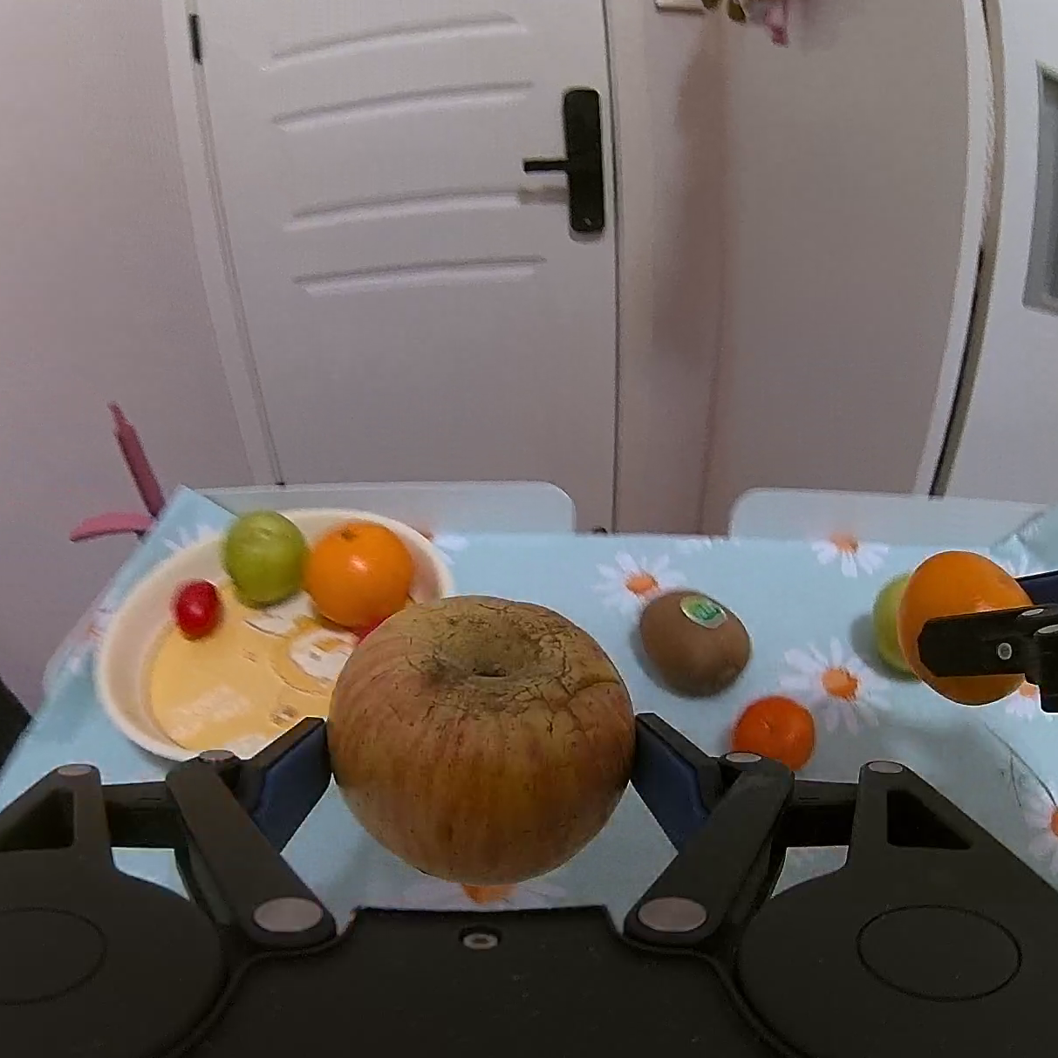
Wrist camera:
<question>If paper is unrolled rightward across the image from beyond both, which of the green fruit near x=263, y=548 or the kiwi vanishes under it first?</question>
<answer>the green fruit</answer>
<question>If the photo were rotated 360 degrees, which side would the bowl near x=297, y=658 end up on, right or left?</question>
<answer>left</answer>
<question>Which direction, left or right as seen by the camera, moves the kiwi horizontally farther from the green fruit near x=263, y=548?</question>
<answer>right</answer>
